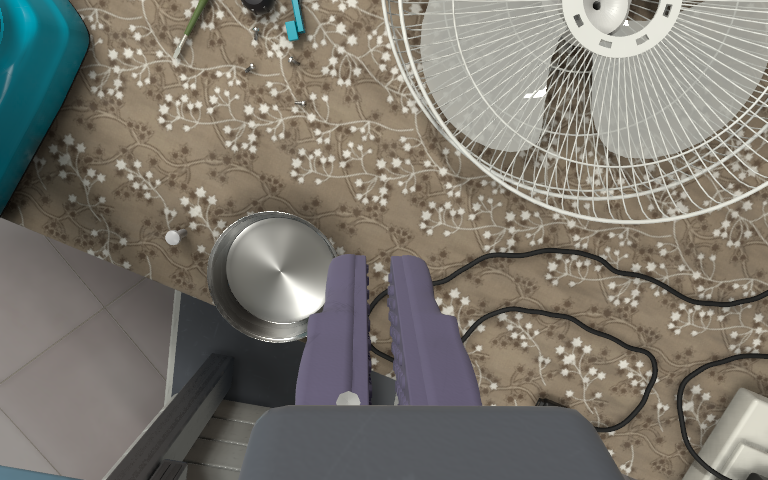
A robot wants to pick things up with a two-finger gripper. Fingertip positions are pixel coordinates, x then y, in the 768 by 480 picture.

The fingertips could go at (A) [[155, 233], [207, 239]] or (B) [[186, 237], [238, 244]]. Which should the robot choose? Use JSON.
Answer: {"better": "A", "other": "finger_hits_object"}

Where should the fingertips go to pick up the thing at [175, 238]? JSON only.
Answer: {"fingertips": [[173, 219], [189, 248]]}

